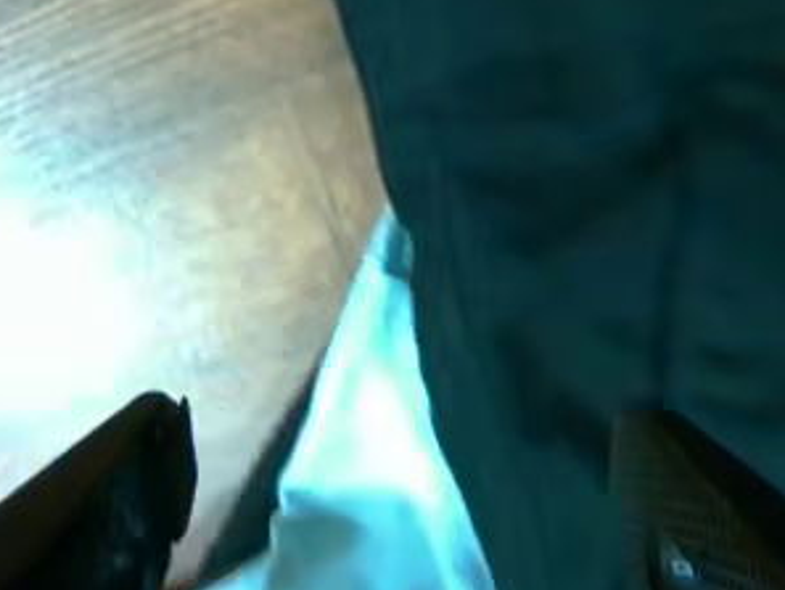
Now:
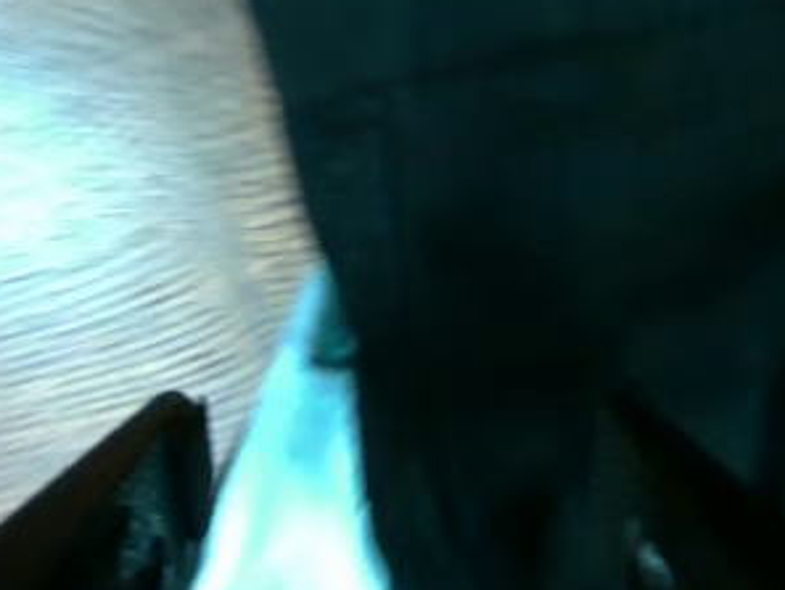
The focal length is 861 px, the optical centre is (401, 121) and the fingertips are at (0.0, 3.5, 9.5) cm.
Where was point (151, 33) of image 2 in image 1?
[288, 74]
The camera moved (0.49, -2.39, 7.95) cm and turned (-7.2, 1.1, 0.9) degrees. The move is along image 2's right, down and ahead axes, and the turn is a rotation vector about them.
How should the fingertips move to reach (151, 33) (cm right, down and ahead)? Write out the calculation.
In image 1: (288, 74)
Lens distortion: small
Corrected for the turn = (288, 74) rotated by (7.2, -1.1, -0.9) degrees = (268, -34)
Disparity in x = 268 − 151 = 117 px
Pixels from centre = 268 − 401 = -133 px
Depth = (focal length × move right − pixels from centre × move ahead) ÷ disparity = (861 × 0.49 − (-133) × 7.95) ÷ 117 = (421.89 − (-1057.35)) ÷ 117 = 1479.24 ÷ 117 = 12.6 cm
Right of the camera = (x − centre x) × depth ÷ focal length = (151 − 401) × 12.6 ÷ 861 = -3.7 cm
Down from the camera = (y − centre y) × depth ÷ focal length = (33 − 121) × 12.6 ÷ 861 = -1.3 cm
Offset = (right, down, depth) − fingertips = (-3.7, -1.3, 12.6) − (0.0, 3.5, 9.5) = (-3.7, -4.8, 3.1) cm
If I closed now, would that point be between the fingertips? no
